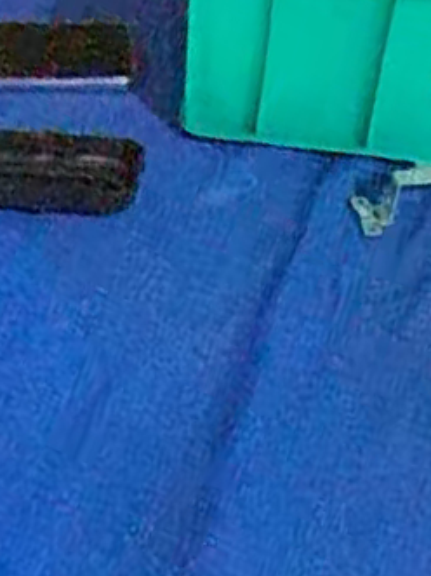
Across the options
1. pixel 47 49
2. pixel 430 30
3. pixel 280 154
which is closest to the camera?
pixel 430 30

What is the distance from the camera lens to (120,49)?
0.746 meters

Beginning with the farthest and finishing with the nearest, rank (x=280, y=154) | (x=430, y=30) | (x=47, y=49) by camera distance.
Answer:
(x=47, y=49) > (x=280, y=154) > (x=430, y=30)

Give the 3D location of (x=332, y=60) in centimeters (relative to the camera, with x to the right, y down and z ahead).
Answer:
(7.1, -13.7, 61.0)

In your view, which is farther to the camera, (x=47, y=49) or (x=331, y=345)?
(x=47, y=49)

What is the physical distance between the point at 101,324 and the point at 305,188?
0.482ft

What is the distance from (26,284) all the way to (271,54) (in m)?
0.204

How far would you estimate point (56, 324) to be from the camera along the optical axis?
0.610 meters

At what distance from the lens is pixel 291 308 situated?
60.2 centimetres

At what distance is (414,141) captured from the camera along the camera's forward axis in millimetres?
634

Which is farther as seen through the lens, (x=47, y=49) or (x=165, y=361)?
(x=47, y=49)

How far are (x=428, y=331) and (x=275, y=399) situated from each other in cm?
9.7

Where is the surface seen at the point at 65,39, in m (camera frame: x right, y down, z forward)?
(-0.116, -0.191, 0.778)

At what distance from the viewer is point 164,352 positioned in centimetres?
60.6

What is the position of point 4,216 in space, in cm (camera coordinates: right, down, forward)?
(-12.3, -4.2, 59.0)

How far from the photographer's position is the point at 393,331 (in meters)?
0.594

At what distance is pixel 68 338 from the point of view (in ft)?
1.998

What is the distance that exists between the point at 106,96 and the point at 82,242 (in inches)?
4.27

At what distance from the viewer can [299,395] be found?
1.958 ft

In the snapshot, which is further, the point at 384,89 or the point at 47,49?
the point at 47,49

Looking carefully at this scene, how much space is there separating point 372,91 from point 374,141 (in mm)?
38

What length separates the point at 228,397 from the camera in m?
0.603

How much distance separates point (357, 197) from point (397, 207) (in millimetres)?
24
